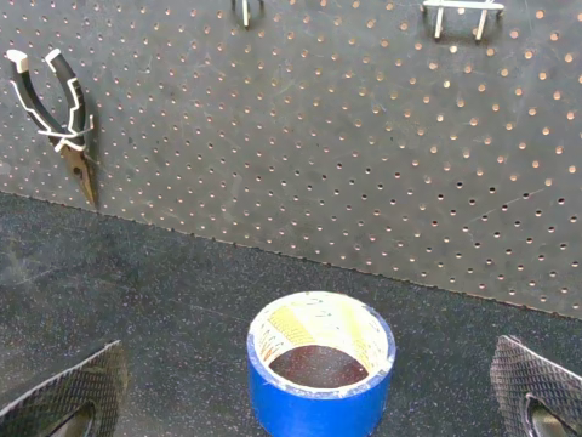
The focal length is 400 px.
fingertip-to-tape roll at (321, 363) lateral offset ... 0.5 cm right.
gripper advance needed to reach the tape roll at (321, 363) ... 13.6 cm.
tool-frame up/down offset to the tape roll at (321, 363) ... 15.8 cm down.
